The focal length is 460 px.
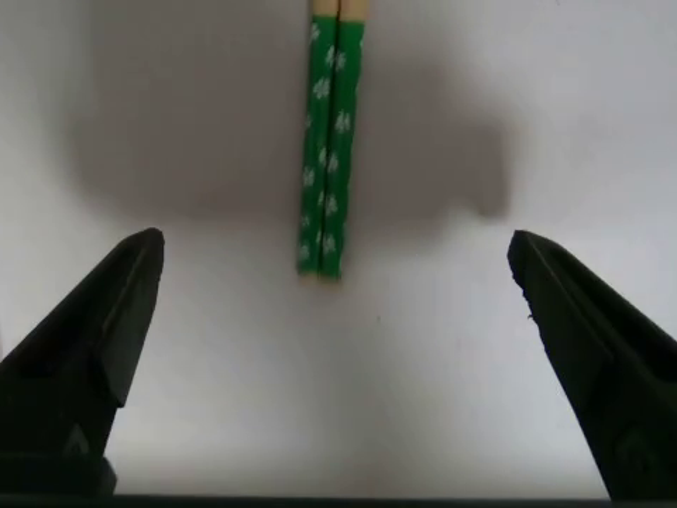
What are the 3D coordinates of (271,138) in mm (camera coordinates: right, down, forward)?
(-20, -34, 135)

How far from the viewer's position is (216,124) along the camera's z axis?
0.131 m

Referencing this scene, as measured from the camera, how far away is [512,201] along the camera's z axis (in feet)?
0.484

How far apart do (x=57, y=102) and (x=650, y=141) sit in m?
0.173

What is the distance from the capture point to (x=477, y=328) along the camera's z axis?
6.48 inches

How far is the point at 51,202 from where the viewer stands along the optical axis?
135 millimetres

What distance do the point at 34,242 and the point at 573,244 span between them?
0.172m

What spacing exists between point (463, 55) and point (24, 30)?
118mm

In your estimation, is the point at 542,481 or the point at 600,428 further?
the point at 542,481

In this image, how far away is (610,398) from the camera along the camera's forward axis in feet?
0.298

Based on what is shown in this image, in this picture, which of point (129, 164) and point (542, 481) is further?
point (542, 481)

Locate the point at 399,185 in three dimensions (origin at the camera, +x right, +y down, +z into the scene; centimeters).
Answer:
(1.8, -2.1, 14.3)

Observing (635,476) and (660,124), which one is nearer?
(635,476)

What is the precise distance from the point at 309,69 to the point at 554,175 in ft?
0.264

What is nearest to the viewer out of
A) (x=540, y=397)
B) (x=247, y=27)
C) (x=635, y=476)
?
(x=635, y=476)

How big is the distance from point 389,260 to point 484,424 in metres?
0.078

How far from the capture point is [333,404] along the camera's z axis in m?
0.172

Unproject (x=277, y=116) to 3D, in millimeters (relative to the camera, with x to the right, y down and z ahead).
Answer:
(-18, -40, 132)

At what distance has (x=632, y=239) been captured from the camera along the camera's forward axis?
0.511 feet

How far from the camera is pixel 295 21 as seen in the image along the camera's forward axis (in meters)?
0.123

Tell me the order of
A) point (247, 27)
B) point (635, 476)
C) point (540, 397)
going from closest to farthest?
1. point (635, 476)
2. point (247, 27)
3. point (540, 397)

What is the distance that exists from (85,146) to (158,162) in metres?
0.021

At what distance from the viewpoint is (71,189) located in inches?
5.28
